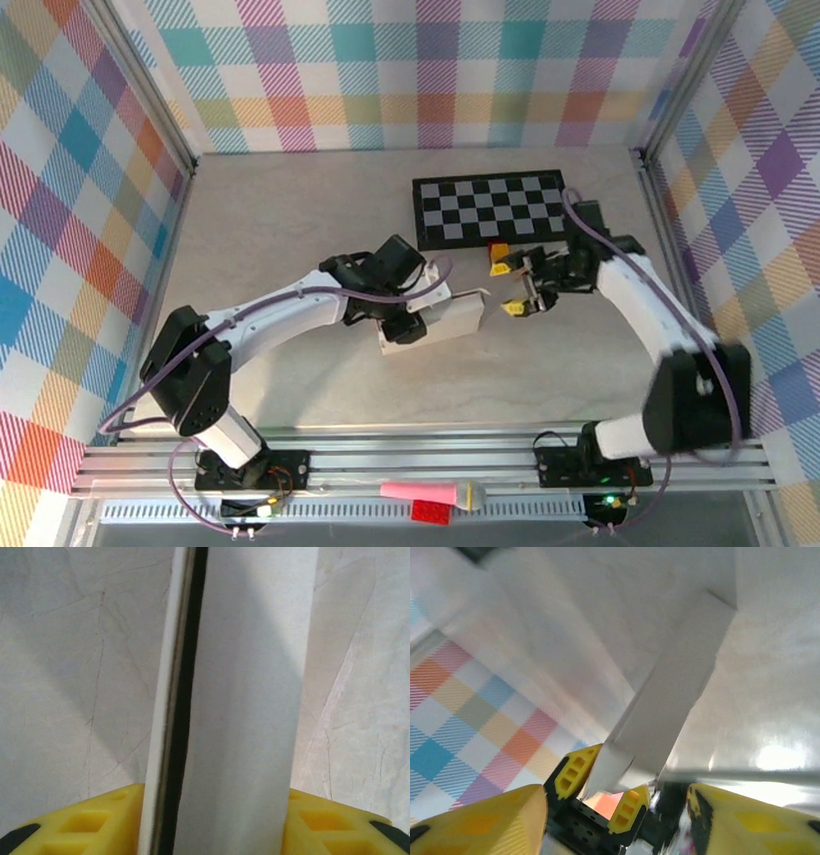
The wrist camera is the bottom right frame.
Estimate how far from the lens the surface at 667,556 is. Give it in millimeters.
171 millimeters
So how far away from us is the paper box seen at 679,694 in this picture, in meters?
0.143 meters
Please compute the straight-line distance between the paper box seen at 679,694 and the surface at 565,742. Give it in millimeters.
731 millimeters
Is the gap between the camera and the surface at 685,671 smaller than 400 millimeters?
yes
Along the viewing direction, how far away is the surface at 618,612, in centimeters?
24.2 centimeters
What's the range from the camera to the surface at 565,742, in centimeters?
83.5 centimeters
